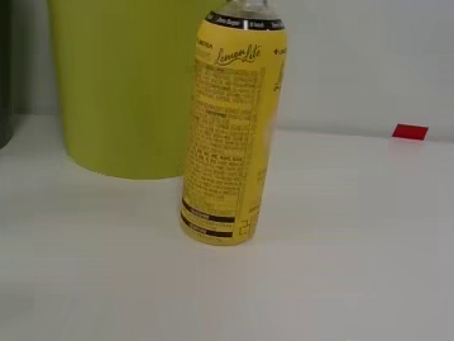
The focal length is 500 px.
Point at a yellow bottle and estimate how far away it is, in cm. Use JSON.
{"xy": [239, 62], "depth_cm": 32.1}
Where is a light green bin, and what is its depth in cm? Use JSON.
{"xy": [125, 9], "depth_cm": 40.6}
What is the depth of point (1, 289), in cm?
32.6
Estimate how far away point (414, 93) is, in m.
0.628
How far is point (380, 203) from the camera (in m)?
0.482
